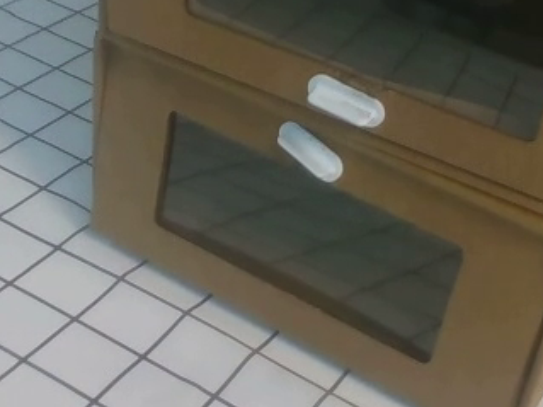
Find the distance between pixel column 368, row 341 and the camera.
Roughly 54.7 cm
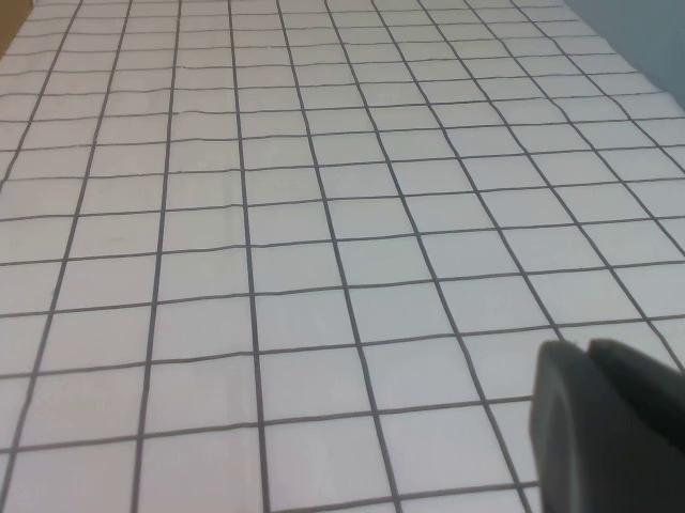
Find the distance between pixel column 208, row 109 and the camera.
Roughly 50.5 cm
